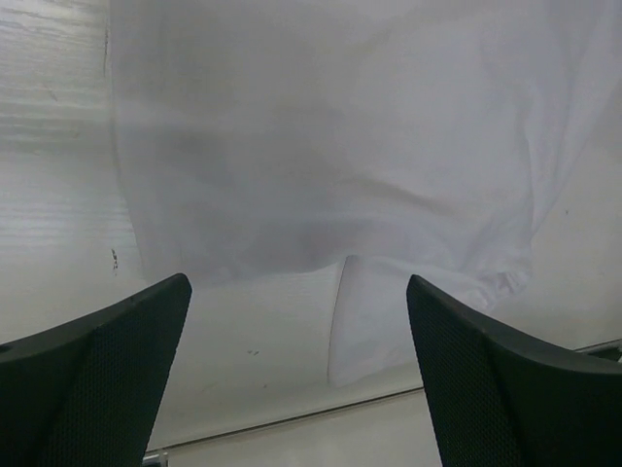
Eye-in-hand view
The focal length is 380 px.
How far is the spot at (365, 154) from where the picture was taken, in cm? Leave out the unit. 23.7
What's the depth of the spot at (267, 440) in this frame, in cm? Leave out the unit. 32.3
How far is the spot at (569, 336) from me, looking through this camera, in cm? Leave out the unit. 46.8
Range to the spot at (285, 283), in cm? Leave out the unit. 25.9
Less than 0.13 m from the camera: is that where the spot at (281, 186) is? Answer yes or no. No.
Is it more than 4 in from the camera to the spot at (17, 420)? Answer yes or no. No.
